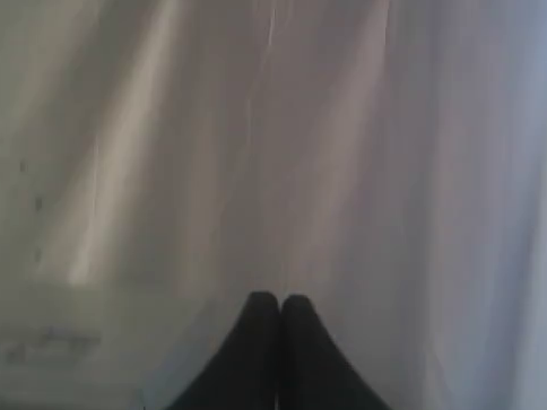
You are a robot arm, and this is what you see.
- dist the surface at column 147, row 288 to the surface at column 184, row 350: 365 mm.
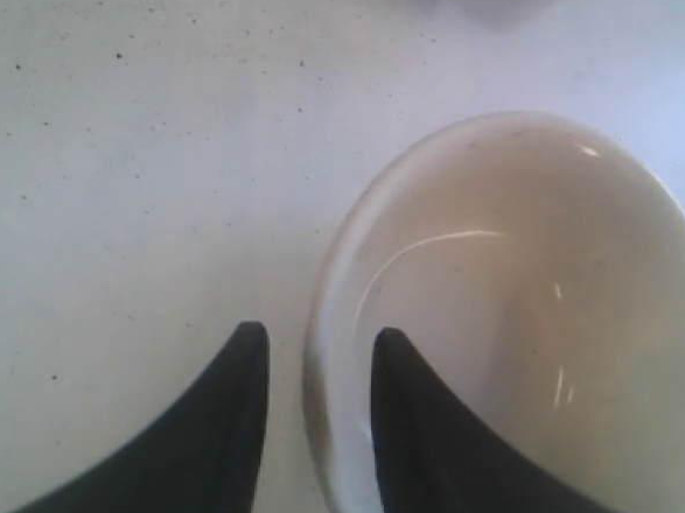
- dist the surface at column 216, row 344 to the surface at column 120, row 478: 111 mm.
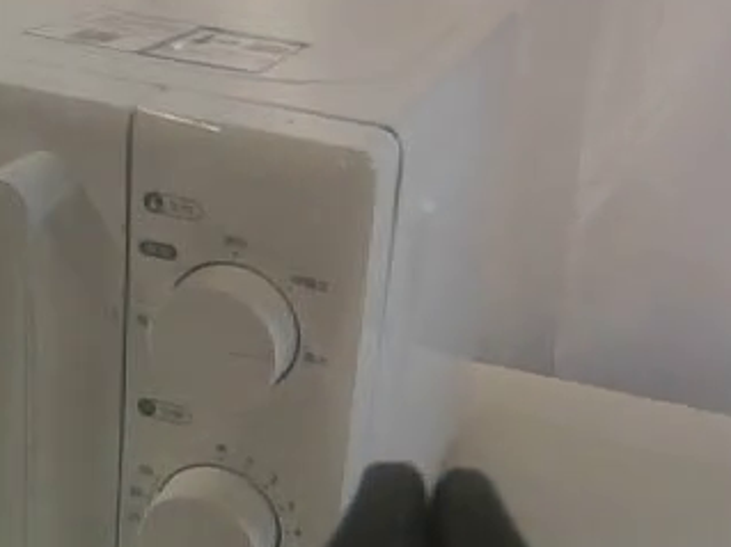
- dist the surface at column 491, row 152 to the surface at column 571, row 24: 229 mm.
